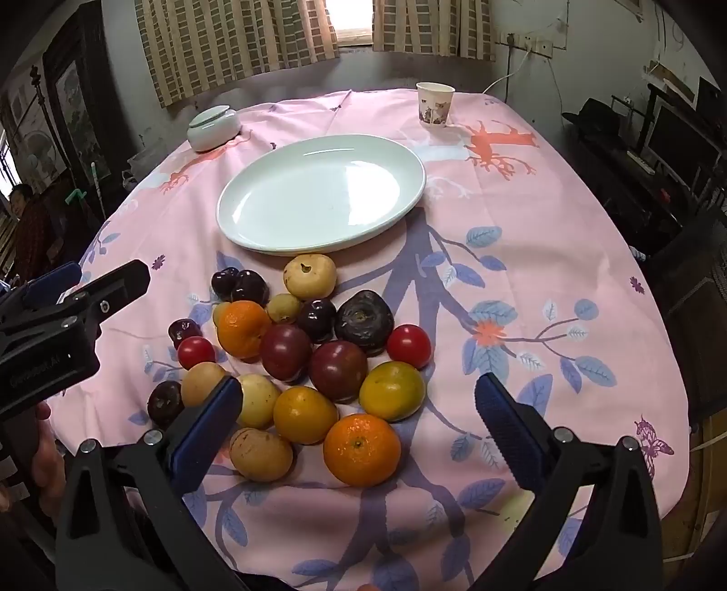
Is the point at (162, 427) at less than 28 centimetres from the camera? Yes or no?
Yes.

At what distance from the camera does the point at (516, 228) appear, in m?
About 0.262 metres.

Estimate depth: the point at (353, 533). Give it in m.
0.116 metres, roughly.

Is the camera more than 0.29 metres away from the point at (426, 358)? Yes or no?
No.

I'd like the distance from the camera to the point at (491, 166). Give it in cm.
It's about 33.8 centimetres away.

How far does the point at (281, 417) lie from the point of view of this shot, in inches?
Roughly 6.1 inches.

